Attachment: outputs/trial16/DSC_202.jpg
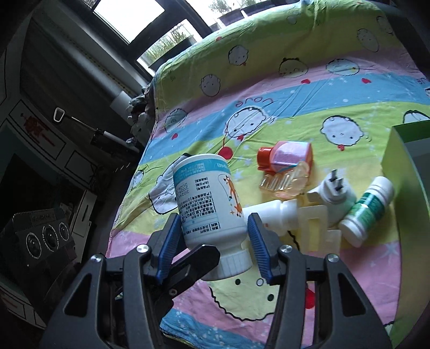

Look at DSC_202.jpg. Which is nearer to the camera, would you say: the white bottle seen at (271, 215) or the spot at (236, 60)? the white bottle seen at (271, 215)
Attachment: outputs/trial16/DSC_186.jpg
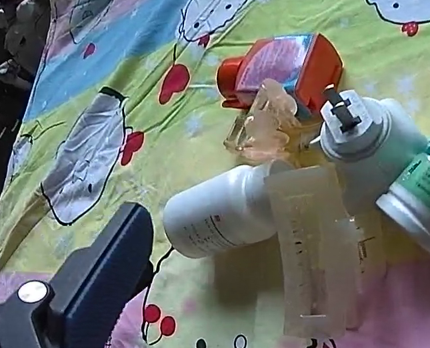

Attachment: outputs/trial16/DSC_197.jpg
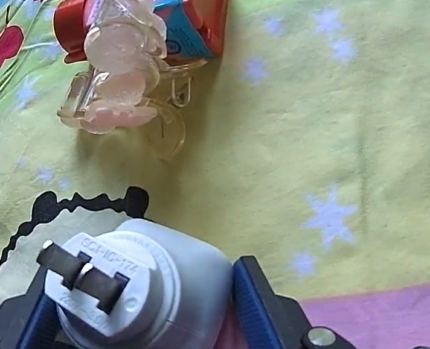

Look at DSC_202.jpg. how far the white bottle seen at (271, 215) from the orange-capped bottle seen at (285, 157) 85 mm
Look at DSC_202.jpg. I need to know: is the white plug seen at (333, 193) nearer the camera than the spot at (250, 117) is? yes
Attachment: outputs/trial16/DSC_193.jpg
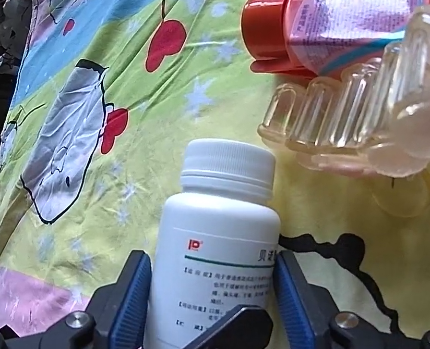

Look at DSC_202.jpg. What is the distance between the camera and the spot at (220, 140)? 369 mm
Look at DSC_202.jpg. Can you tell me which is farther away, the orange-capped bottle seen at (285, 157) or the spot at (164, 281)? the orange-capped bottle seen at (285, 157)
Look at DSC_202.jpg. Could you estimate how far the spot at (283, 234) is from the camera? 170 mm
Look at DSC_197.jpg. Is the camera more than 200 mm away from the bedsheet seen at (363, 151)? no
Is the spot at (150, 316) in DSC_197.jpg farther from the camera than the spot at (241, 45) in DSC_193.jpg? no
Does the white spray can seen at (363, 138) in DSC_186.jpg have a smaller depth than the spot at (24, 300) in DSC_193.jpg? yes
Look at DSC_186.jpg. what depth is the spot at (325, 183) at 184 mm
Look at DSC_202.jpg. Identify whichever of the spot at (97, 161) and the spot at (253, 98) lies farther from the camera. the spot at (97, 161)
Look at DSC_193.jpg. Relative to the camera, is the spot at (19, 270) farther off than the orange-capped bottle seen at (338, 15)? yes
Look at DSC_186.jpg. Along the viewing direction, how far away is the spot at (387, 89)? 228 mm
